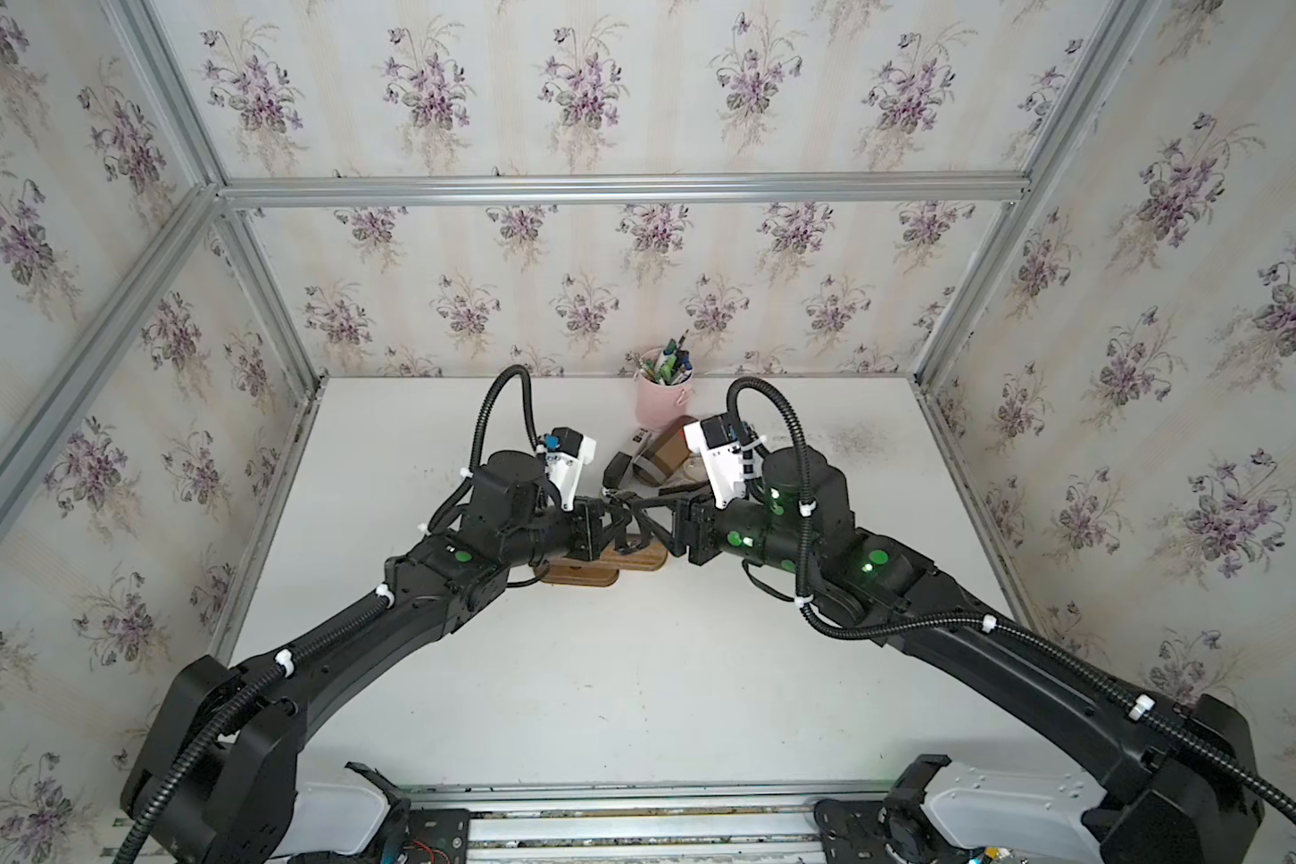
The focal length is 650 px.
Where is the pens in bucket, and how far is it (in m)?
(673, 365), 1.069 m
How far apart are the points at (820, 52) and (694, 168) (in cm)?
21.6
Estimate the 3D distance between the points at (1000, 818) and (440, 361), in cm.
103.5
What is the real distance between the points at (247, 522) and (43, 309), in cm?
46.8
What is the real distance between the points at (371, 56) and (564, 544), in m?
0.676
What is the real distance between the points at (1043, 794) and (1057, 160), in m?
0.831
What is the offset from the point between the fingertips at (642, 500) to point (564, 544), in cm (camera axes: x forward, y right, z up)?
-2.6, -8.5, -4.5
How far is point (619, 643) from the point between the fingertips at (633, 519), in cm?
21.7
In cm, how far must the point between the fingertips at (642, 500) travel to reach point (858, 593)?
26.1
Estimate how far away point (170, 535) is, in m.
0.877
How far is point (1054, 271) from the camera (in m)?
0.950
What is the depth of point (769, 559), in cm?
61.3
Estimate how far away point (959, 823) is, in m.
0.616
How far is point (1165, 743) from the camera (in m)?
0.410
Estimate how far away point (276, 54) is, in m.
0.833
